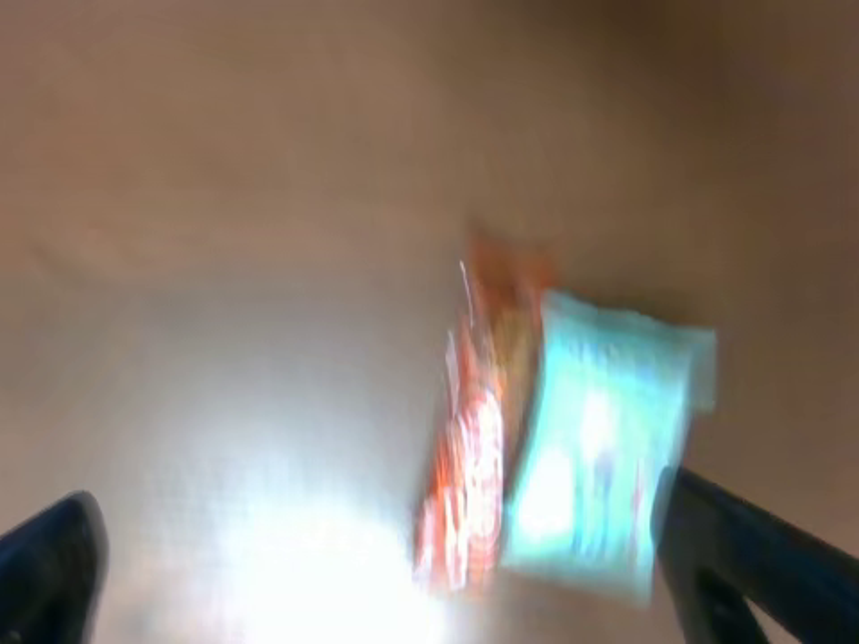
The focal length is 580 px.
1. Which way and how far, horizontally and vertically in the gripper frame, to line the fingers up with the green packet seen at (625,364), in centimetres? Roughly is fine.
You'd move 13 cm right and 7 cm down.
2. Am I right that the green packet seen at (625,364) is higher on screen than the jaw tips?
Yes.
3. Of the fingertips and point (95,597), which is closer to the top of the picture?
The fingertips are closer to the top edge than point (95,597).
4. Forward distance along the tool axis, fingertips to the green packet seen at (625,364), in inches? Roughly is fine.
About 7 in along the axis.
